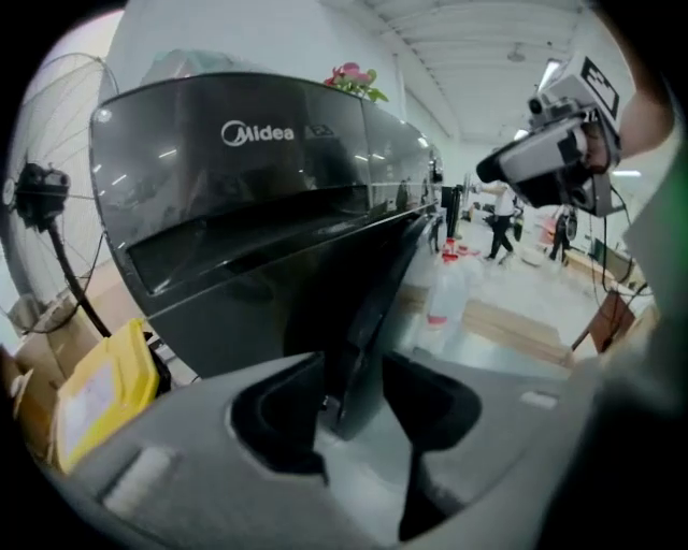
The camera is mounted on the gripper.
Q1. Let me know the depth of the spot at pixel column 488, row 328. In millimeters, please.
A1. 877 mm

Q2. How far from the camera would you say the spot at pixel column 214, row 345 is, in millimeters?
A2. 94 mm

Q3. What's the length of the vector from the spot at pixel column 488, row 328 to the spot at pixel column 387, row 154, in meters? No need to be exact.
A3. 1.27 m

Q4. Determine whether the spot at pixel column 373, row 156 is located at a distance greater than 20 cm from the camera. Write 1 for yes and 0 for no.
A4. 0

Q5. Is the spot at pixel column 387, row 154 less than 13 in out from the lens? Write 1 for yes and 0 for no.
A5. 1

